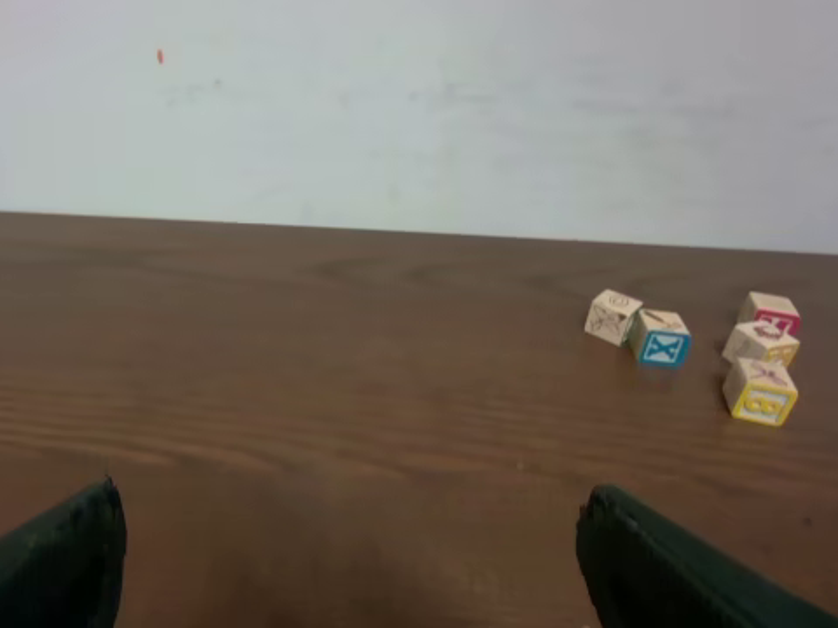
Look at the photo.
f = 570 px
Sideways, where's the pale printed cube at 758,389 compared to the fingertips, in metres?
Something like 0.257 m to the right.
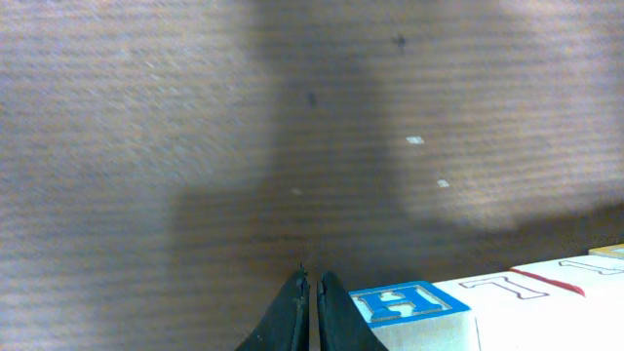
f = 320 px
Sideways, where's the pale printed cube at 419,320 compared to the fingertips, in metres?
Something like 0.029 m to the right.
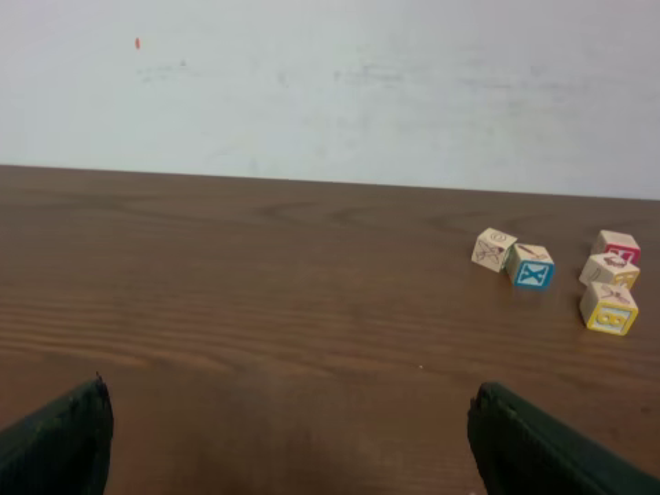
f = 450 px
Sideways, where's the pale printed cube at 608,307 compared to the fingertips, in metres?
Something like 0.257 m to the right.
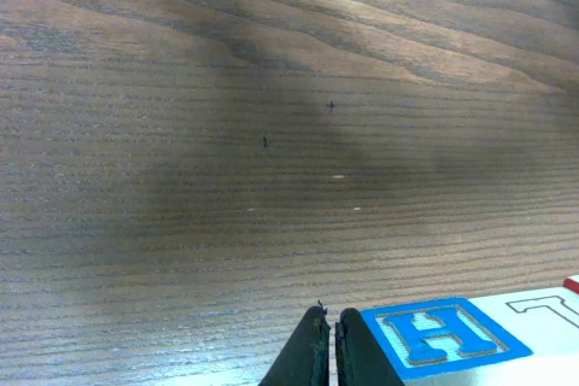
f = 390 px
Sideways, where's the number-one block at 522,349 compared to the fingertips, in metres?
Something like 0.041 m to the right.
